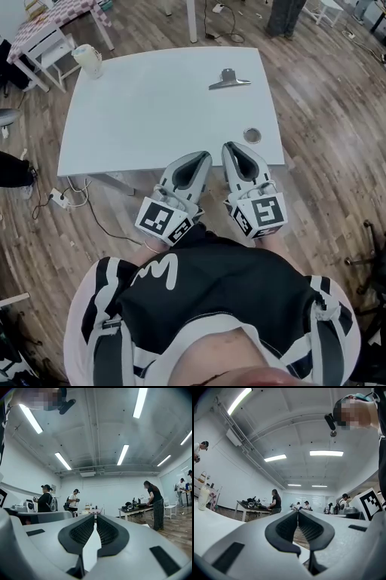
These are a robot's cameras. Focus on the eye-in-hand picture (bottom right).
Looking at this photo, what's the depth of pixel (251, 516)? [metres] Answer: roughly 2.477m
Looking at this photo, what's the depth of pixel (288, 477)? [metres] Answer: roughly 5.444m
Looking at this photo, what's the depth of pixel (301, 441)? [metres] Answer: roughly 2.042m
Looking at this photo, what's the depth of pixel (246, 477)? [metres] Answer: roughly 2.805m
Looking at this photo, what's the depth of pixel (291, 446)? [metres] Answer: roughly 2.397m
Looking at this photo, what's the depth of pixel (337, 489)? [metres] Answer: roughly 3.891m
